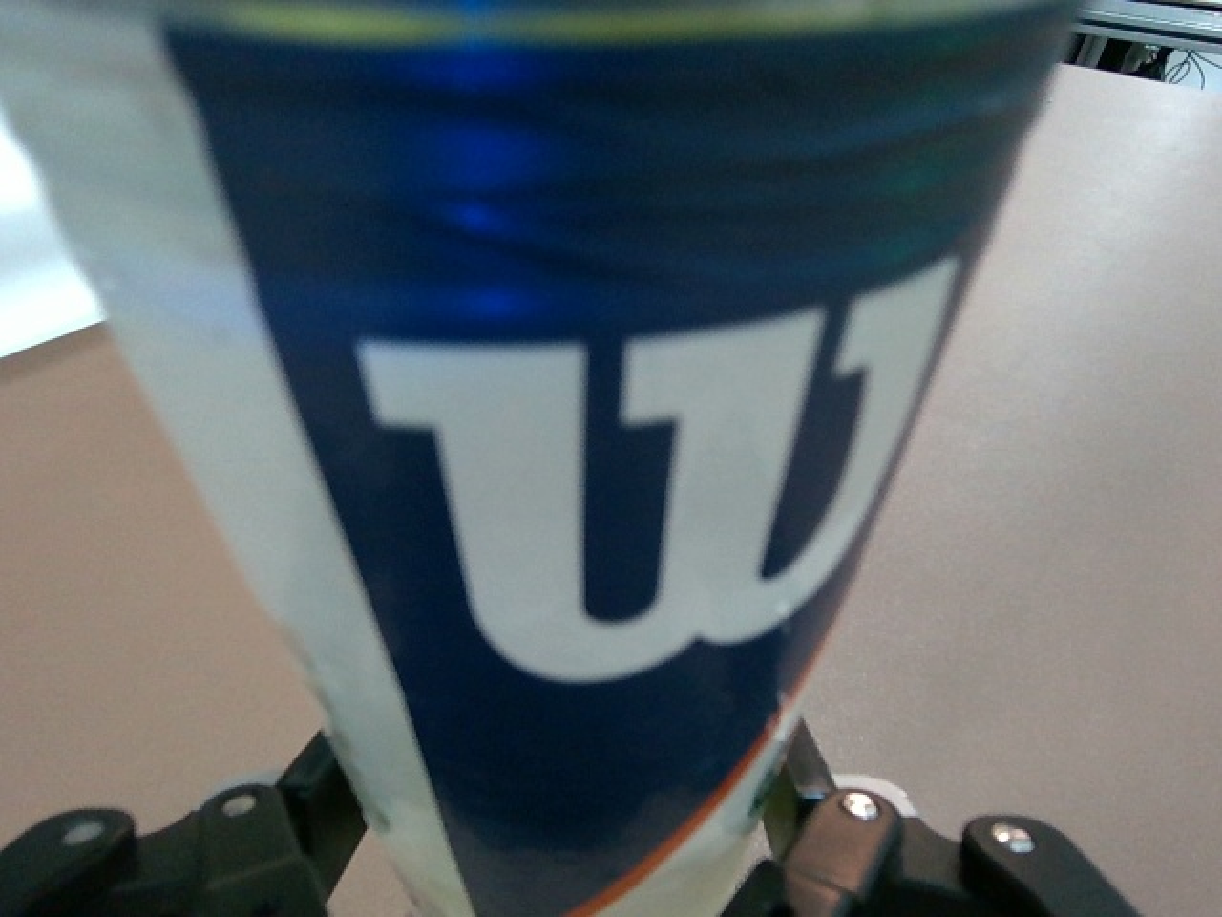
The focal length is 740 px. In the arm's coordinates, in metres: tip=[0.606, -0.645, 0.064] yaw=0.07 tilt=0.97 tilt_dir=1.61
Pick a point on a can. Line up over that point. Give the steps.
Can: pixel (611, 478)
Spot straight below the gripper: (571, 862)
Offset right in the picture ≈ 0.005 m
Offset up in the picture ≈ -0.041 m, ignoring height (the point only appears above the landing spot because of the viewpoint)
Picture right, in the arm's axes = (cos(yaw), sin(yaw)) = (cos(0.07), sin(0.07)) = (0.998, 0.070)
Picture up, in the arm's axes = (-sin(yaw), cos(yaw)) = (-0.070, 0.998)
Move = offset right × picture right + offset up × picture up = 0.005 × (0.998, 0.070) + (-0.041) × (-0.070, 0.998) = (0.008, -0.041) m
New position = tip + move = (0.606, -0.645) + (0.008, -0.041) = (0.614, -0.686) m
Length of the move = √(0.008² + (-0.041)²) = 0.042 m
Lined up to begin with (within 0.02 m)? 0.042 ≥ 0.02, so no
